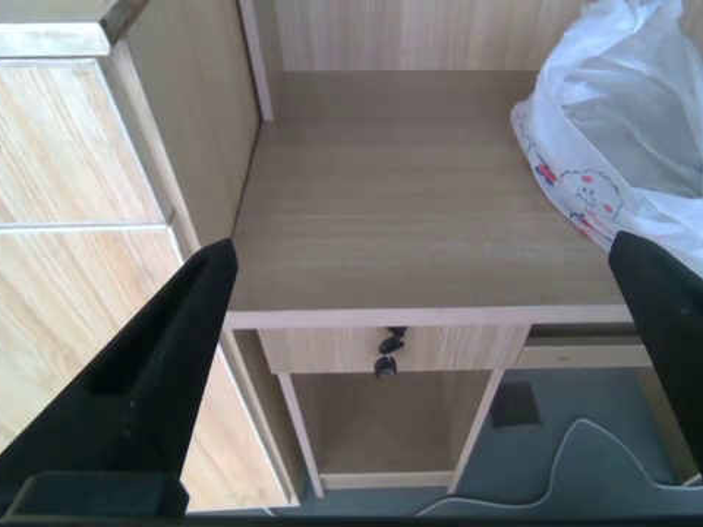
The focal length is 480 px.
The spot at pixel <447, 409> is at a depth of 96 cm.
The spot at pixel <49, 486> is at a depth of 7 cm.
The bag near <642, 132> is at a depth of 61 cm.
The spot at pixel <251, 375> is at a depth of 59 cm.
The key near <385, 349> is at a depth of 50 cm.
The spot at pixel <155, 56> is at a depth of 34 cm.
